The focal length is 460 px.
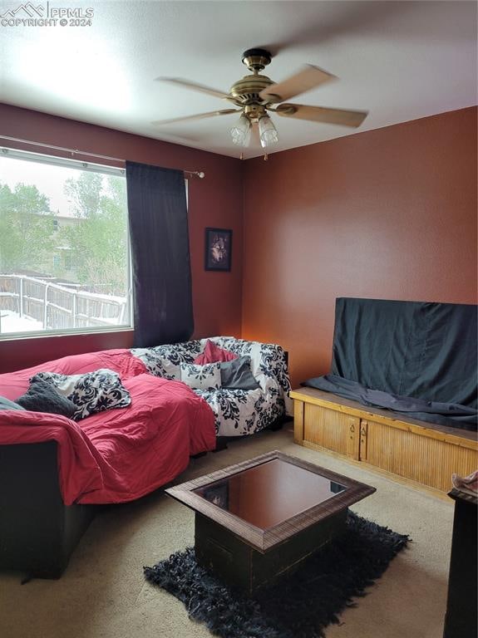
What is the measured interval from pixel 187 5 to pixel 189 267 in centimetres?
262

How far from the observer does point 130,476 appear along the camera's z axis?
101 inches

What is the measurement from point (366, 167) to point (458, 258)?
1.11 metres

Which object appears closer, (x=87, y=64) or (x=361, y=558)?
(x=361, y=558)

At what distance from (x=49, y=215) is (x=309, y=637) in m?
3.32

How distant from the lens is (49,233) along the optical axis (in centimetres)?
370

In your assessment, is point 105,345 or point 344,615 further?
point 105,345

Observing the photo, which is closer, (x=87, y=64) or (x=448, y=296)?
(x=87, y=64)

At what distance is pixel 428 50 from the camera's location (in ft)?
7.95

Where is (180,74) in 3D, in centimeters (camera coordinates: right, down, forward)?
(-35, -146, 276)

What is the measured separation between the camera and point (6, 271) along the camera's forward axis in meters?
3.51

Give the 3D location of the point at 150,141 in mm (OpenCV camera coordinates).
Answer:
(-797, -1605, 4188)

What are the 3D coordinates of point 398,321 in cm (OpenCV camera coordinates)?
(124, 2, 361)

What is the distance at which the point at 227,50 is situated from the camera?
2.45 m

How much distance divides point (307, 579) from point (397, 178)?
2971 mm

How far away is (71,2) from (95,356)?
7.62ft

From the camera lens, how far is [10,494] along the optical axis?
1980 mm

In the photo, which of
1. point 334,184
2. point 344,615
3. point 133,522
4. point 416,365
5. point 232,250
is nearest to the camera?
point 344,615

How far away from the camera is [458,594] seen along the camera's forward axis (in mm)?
1401

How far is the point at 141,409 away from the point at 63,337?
1.30m

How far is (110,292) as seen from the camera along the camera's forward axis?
411 cm

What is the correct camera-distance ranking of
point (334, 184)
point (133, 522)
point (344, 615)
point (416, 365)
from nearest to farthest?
point (344, 615) < point (133, 522) < point (416, 365) < point (334, 184)

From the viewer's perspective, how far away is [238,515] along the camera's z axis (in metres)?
2.02
